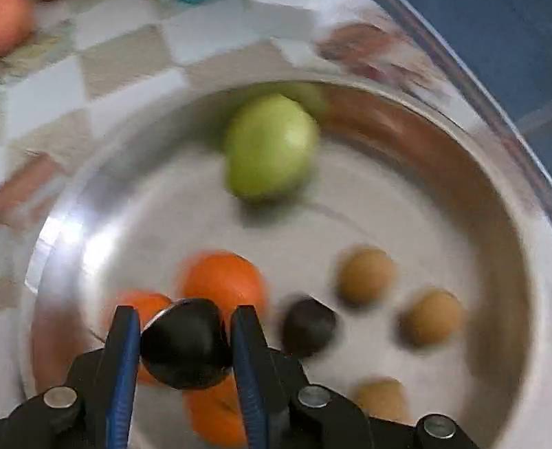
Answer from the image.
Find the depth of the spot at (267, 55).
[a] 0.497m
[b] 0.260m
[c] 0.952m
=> b
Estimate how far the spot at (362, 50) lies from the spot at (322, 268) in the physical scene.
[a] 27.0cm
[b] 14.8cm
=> b
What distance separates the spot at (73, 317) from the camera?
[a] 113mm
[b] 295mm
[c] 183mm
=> c
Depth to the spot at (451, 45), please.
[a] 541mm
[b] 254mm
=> b
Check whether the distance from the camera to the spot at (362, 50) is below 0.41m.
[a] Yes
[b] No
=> a
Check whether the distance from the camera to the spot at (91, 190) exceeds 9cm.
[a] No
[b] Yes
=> b
